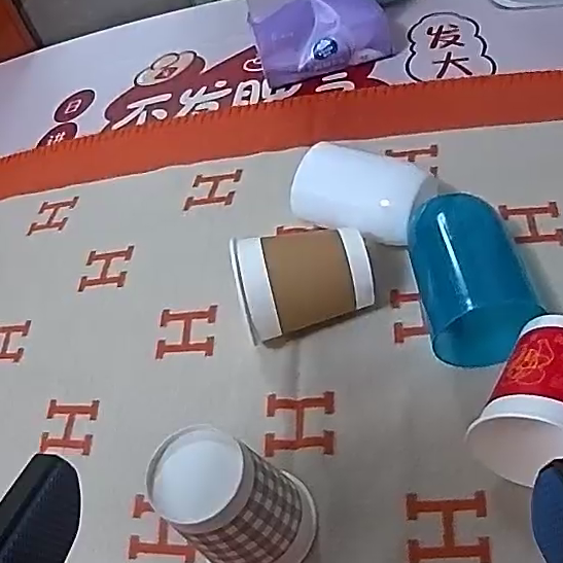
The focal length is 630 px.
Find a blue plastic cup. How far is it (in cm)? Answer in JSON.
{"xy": [469, 281], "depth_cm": 37.6}
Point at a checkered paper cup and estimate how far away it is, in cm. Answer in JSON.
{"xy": [235, 507], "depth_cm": 29.1}
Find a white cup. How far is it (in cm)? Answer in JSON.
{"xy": [361, 194], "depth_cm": 45.4}
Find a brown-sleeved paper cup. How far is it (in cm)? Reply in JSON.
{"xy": [305, 281], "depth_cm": 40.6}
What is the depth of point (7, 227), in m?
0.609
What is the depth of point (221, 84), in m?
0.675
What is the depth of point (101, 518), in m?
0.395
